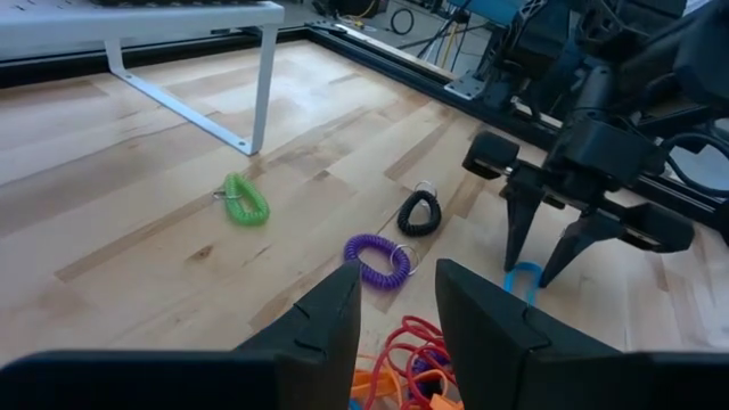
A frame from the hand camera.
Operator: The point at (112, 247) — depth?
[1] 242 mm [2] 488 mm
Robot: [1] 242 mm
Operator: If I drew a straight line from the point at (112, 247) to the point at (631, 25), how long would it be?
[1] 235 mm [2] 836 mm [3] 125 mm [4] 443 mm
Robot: [4] 443 mm
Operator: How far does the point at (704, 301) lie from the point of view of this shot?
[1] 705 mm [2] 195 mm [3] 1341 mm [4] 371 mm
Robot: [4] 371 mm
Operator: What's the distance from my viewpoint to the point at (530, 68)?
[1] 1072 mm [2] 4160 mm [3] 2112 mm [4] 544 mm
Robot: [4] 544 mm
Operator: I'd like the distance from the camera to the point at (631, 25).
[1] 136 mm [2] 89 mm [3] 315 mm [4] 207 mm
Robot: [3] 315 mm
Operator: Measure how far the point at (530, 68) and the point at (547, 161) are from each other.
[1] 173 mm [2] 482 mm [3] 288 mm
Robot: [3] 288 mm
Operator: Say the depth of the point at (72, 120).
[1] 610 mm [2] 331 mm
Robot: [2] 331 mm
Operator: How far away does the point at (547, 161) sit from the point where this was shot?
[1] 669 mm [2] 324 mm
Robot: [2] 324 mm
